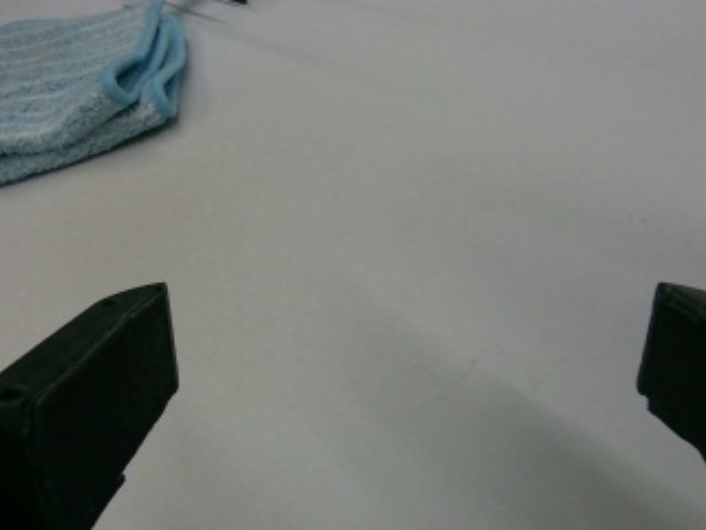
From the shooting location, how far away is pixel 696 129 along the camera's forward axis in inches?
7.32

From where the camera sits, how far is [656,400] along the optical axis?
8.5 centimetres

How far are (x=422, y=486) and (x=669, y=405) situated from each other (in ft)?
0.227

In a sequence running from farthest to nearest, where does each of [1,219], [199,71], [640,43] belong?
[199,71], [1,219], [640,43]

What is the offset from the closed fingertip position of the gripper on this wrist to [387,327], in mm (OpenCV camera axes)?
(1, 15, 50)

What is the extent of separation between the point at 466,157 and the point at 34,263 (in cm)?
20.3

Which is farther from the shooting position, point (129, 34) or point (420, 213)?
point (129, 34)

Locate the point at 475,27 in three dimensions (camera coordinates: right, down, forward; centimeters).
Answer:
(6.9, -13.3, 26.6)

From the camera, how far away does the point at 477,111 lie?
221 mm

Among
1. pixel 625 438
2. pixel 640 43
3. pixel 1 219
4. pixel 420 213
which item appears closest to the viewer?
pixel 625 438

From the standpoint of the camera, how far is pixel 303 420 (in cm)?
14.8

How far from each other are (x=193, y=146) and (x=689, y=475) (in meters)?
0.246

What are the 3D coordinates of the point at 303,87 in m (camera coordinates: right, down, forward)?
(-0.027, -0.099, 0.266)

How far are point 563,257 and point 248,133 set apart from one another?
168 millimetres

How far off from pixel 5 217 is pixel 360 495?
0.238 metres

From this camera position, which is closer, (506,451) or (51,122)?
(506,451)

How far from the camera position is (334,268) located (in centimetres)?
18.2

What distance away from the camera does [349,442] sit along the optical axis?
141 millimetres

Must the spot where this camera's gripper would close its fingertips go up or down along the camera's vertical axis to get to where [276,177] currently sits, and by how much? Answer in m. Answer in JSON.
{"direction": "up", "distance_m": 0.047}

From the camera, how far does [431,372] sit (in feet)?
0.489

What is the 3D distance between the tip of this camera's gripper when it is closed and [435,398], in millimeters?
48

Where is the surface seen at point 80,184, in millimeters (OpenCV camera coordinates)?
(-145, -43, 256)

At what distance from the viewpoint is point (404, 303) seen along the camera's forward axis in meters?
0.166

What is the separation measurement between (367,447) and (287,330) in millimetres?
51

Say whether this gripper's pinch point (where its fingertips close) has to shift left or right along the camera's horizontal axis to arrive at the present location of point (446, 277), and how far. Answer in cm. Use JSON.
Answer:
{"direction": "right", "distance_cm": 2.2}

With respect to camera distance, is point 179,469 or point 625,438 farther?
point 179,469

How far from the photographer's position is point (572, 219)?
17.2 centimetres
